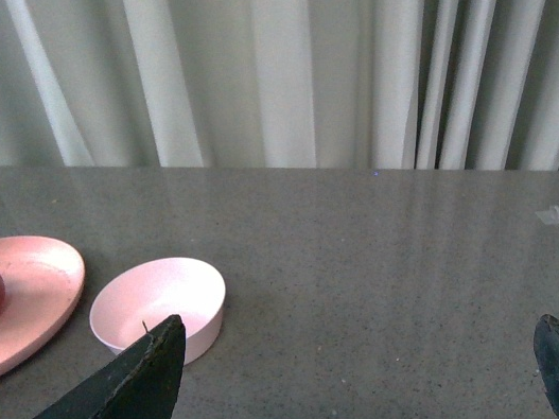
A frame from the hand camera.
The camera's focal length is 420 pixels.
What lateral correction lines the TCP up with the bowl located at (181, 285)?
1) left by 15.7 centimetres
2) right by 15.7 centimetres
1

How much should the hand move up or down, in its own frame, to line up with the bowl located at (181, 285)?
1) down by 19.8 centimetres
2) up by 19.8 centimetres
1

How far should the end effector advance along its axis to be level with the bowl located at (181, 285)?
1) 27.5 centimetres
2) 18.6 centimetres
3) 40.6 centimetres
1

